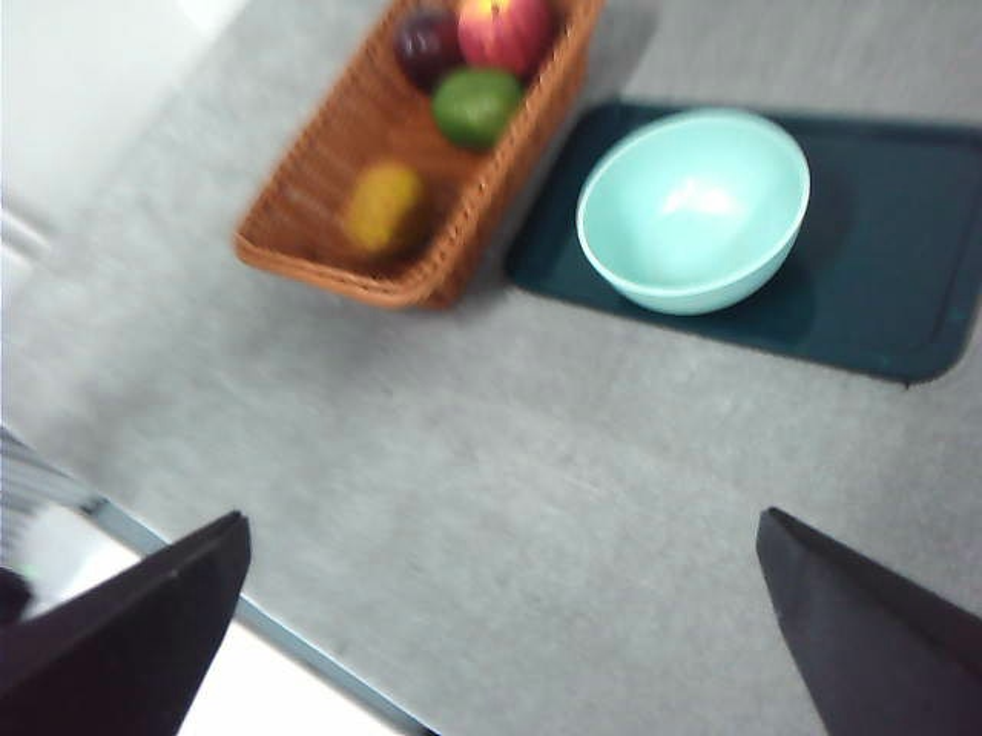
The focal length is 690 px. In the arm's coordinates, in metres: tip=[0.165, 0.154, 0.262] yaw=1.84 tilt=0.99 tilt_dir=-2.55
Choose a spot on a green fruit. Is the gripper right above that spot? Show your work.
Green fruit: pixel (476, 103)
Going straight down, the gripper lands at: (731, 689)
Gap right in the image ≈ -0.101 m
Gap up in the image ≈ 0.360 m
Image right, in the arm's axes = (cos(yaw), sin(yaw)) = (cos(1.84), sin(1.84)) = (-0.266, 0.964)
Image up, in the arm's axes = (-sin(yaw), cos(yaw)) = (-0.964, -0.266)
Move = gap right * image right + gap up * image up = -0.101 * (-0.266, 0.964) + 0.360 * (-0.964, -0.266) = (-0.320, -0.193) m
Target = tip + move = (0.165, 0.154) + (-0.320, -0.193) = (-0.155, -0.039) m
Distance to move = sqrt((-0.320)^2 + (-0.193)^2) = 0.374 m
Lined up (within 0.02 m)? 0.374 >= 0.02, so no
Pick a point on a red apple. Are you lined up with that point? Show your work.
Red apple: pixel (507, 34)
Going straight down, the gripper lands at: (731, 689)
Gap right in the image ≈ -0.073 m
Gap up in the image ≈ 0.402 m
Image right, in the arm's axes = (cos(yaw), sin(yaw)) = (cos(1.84), sin(1.84)) = (-0.266, 0.964)
Image up, in the arm's axes = (-sin(yaw), cos(yaw)) = (-0.964, -0.266)
Move = gap right * image right + gap up * image up = -0.073 * (-0.266, 0.964) + 0.402 * (-0.964, -0.266) = (-0.368, -0.177) m
Target = tip + move = (0.165, 0.154) + (-0.368, -0.177) = (-0.203, -0.023) m
Distance to move = sqrt((-0.368)^2 + (-0.177)^2) = 0.408 m
Lined up (within 0.02 m)? 0.408 >= 0.02, so no
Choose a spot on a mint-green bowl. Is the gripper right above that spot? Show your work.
Mint-green bowl: pixel (691, 213)
Going straight down, the gripper lands at: (731, 689)
Gap right in the image ≈ 0.020 m (measured parallel to the ground, though from here the point appears left of the landing spot)
Gap up in the image ≈ 0.261 m
Image right, in the arm's axes = (cos(yaw), sin(yaw)) = (cos(1.84), sin(1.84)) = (-0.266, 0.964)
Image up, in the arm's axes = (-sin(yaw), cos(yaw)) = (-0.964, -0.266)
Move = gap right * image right + gap up * image up = 0.020 * (-0.266, 0.964) + 0.261 * (-0.964, -0.266) = (-0.257, -0.050) m
Target = tip + move = (0.165, 0.154) + (-0.257, -0.050) = (-0.092, 0.104) m
Distance to move = sqrt((-0.257)^2 + (-0.050)^2) = 0.262 m
Lined up (within 0.02 m)? 0.262 >= 0.02, so no
